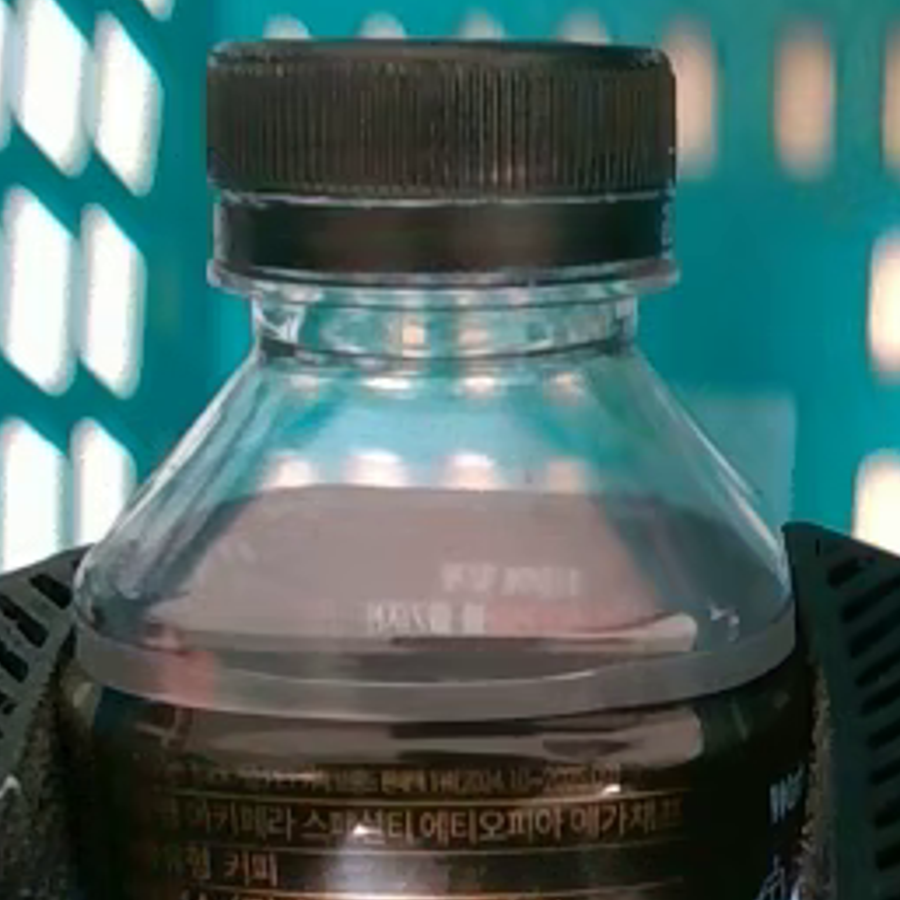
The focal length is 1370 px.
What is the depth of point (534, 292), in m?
0.10
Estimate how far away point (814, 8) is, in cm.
23.1
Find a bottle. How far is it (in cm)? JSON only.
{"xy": [439, 691], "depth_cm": 9.5}
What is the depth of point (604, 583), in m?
0.10
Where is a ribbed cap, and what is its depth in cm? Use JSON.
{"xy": [313, 120], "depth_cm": 9.7}
